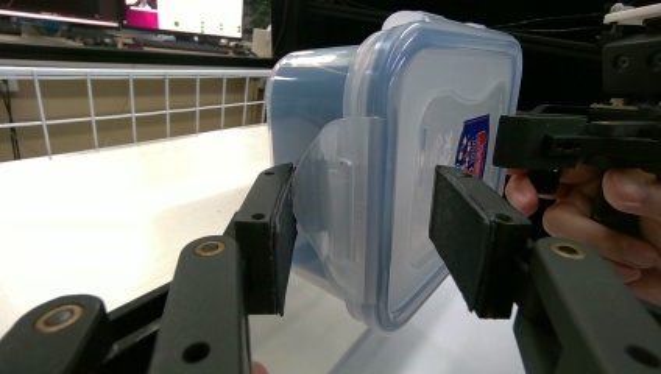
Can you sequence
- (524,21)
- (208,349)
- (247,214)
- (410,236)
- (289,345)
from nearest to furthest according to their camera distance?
(208,349), (247,214), (410,236), (289,345), (524,21)

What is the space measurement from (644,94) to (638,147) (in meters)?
0.064

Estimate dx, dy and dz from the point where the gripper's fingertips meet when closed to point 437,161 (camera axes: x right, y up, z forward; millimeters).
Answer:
(30, 16, 14)

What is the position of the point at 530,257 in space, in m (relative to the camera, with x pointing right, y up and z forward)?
(0.042, -0.015, 0.069)

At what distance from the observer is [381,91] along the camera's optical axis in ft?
0.293

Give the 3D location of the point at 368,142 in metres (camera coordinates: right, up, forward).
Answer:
(0.011, 0.012, 0.093)

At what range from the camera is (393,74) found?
0.088m

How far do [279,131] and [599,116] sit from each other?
0.582ft

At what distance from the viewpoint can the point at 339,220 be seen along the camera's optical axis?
0.355 feet

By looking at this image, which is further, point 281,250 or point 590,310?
point 281,250

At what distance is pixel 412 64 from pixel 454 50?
2.7 cm

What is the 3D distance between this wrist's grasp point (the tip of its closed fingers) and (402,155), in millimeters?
24

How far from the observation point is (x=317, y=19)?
1.397 metres

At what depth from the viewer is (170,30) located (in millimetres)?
1681

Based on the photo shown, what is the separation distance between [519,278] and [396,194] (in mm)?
38

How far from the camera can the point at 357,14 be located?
1234 millimetres

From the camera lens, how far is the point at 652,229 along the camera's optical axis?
177 millimetres

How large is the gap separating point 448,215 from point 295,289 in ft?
1.101

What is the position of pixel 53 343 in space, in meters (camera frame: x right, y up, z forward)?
(-0.040, -0.023, 0.049)

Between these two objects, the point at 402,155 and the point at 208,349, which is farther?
the point at 402,155

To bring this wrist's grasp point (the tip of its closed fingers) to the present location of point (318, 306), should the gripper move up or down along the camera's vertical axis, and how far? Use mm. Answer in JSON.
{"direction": "down", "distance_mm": 130}

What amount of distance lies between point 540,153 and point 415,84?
83 mm

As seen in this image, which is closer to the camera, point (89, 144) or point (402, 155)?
point (402, 155)

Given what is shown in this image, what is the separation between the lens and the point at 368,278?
10.7 cm

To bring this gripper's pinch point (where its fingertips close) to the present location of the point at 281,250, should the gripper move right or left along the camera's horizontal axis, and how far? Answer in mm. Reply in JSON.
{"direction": "left", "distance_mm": 23}

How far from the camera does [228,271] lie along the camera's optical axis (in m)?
0.064

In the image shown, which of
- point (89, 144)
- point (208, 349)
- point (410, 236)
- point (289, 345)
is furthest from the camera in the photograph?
point (89, 144)
